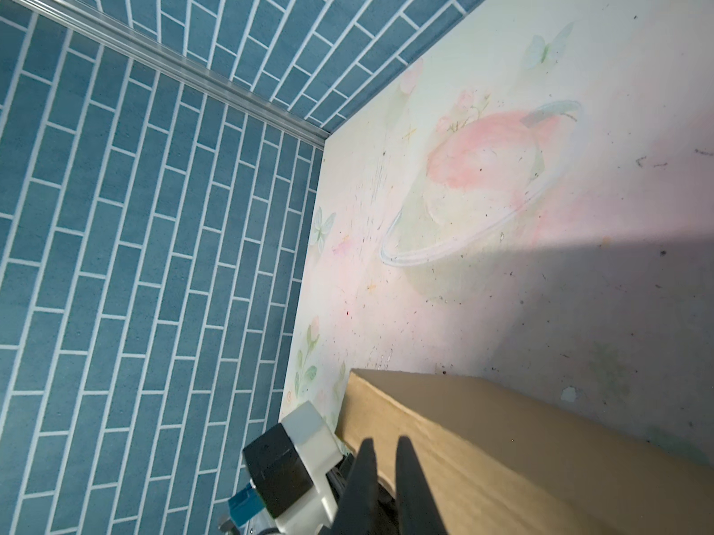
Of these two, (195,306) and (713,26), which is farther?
(195,306)

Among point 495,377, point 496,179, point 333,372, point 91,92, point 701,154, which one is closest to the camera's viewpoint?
point 701,154

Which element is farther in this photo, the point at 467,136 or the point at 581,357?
the point at 467,136

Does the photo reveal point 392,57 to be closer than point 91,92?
Yes

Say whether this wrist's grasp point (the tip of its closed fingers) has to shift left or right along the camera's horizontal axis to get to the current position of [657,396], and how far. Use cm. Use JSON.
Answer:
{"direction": "right", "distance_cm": 17.5}

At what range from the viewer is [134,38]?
1.973 ft

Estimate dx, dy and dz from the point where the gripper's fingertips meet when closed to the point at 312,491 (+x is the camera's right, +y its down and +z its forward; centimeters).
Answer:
(-3.0, 5.5, 6.4)

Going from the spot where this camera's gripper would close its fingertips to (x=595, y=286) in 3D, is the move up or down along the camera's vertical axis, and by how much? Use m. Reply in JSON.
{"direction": "up", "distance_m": 0.042}

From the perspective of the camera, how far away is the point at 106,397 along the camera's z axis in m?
0.571

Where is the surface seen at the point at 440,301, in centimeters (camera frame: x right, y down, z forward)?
(9.5, 3.7, 32.9)

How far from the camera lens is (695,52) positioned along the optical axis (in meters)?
0.184

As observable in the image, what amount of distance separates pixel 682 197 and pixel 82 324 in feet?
2.593

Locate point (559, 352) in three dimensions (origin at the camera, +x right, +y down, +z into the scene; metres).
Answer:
(0.154, 0.061, 0.214)

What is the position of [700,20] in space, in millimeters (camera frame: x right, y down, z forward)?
(225, -152, 185)

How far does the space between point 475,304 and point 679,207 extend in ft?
0.523

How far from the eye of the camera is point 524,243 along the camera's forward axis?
0.843 feet

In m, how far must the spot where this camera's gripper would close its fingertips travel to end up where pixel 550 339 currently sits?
0.195

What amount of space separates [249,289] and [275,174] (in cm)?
26.1

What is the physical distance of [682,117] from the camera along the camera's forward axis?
0.599 ft

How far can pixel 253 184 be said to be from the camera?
719 mm

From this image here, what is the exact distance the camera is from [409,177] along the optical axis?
425mm

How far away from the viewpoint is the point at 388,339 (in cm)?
39.2

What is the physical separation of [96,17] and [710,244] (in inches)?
33.90

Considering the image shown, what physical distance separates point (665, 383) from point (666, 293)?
0.052m

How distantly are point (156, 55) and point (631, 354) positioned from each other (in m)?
0.826

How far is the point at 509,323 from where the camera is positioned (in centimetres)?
25.3

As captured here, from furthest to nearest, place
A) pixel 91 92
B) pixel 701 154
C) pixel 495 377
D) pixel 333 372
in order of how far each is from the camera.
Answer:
pixel 91 92
pixel 333 372
pixel 495 377
pixel 701 154
